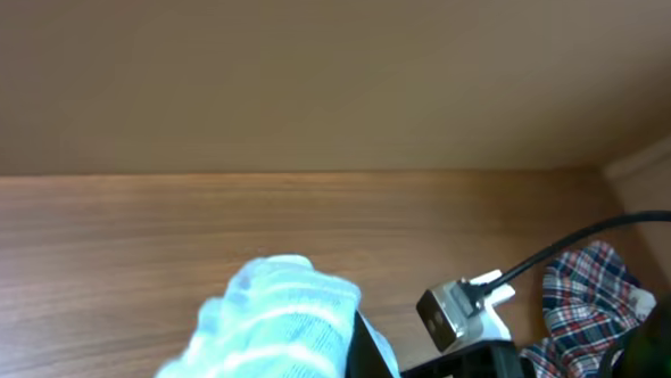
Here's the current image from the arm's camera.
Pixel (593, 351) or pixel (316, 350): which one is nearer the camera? pixel (316, 350)
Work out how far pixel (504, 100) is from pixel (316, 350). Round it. about 52 cm
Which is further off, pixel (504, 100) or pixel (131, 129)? pixel (504, 100)
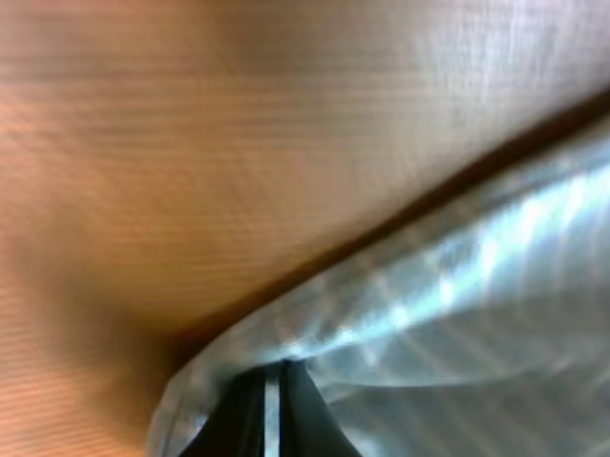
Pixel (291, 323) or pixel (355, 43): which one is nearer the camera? pixel (355, 43)
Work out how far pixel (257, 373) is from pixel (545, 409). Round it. about 12 cm
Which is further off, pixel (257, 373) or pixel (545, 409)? pixel (545, 409)
